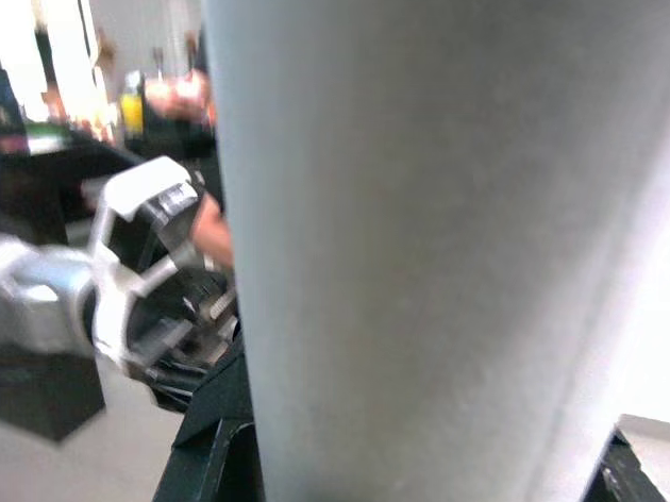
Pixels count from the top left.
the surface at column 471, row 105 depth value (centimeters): 4.3
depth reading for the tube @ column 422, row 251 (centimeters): 4.8
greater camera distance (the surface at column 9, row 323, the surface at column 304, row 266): surface at column 9, row 323
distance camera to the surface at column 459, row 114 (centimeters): 4.3
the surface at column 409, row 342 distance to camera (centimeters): 5.2
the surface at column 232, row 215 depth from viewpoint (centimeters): 5.8
